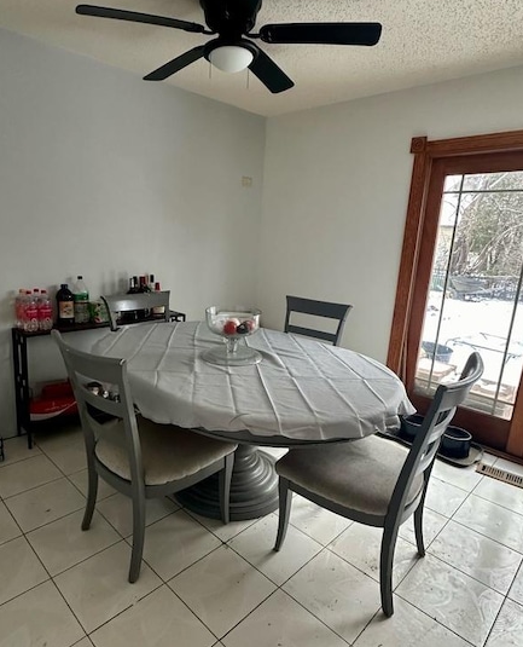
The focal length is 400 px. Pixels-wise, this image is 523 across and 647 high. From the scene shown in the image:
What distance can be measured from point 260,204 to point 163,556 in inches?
117

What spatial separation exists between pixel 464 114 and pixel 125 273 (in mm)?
2456

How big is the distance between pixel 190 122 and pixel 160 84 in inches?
13.0

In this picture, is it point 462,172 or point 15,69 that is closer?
point 15,69

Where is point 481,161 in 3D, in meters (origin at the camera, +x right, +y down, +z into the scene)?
(1.38, -1.02, 2.63)

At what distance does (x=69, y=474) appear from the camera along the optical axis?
2133 mm

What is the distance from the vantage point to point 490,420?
274 cm

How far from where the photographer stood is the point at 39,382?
8.33 ft

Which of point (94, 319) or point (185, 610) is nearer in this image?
point (185, 610)

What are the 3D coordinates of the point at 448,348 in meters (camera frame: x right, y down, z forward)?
(1.32, 0.19, 2.91)

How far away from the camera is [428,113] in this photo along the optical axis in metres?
2.73

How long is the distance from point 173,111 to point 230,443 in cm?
245

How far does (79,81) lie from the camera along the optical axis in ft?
7.92

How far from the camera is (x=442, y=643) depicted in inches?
55.0

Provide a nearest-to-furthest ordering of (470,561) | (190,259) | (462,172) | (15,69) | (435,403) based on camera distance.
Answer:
1. (435,403)
2. (470,561)
3. (15,69)
4. (462,172)
5. (190,259)

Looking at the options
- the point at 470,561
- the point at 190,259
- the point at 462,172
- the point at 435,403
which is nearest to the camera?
the point at 435,403

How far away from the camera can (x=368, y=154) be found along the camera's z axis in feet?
9.88

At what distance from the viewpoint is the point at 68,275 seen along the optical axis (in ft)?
8.40

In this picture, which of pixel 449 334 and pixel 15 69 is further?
pixel 449 334

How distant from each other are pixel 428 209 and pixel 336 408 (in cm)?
198

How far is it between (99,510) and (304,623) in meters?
1.06

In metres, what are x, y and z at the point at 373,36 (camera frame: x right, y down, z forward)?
(0.40, -1.03, 1.50)

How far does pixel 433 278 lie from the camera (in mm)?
2899
